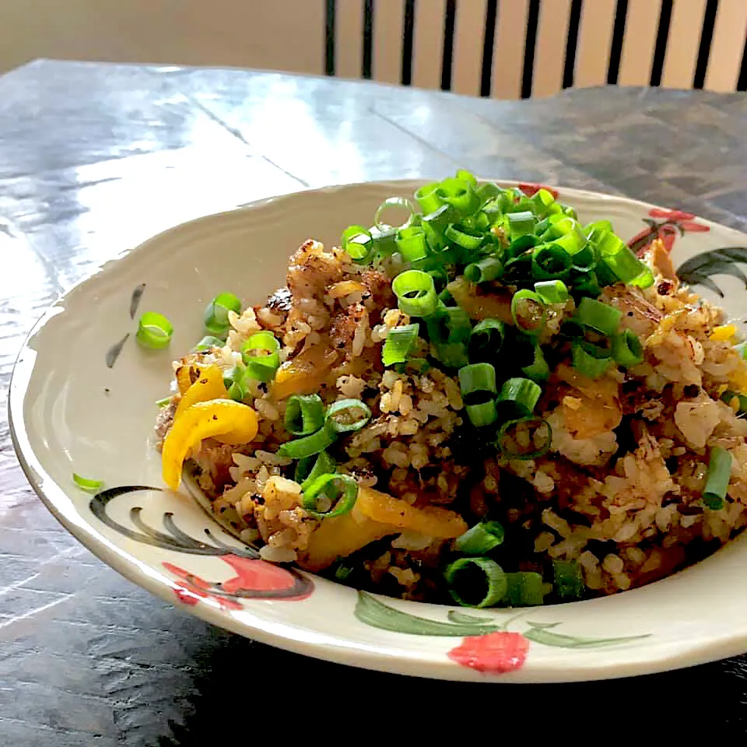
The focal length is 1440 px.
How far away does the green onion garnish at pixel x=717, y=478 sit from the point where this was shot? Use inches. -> approximately 12.2 in
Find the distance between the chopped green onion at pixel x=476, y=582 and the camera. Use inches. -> approximately 11.9 in
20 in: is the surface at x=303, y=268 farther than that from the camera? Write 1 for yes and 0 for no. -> 0
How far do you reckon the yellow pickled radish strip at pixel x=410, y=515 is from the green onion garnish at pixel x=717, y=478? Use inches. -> approximately 2.7 in
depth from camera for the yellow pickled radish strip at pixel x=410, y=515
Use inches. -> approximately 11.9 in
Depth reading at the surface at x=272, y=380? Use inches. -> approximately 13.0 in
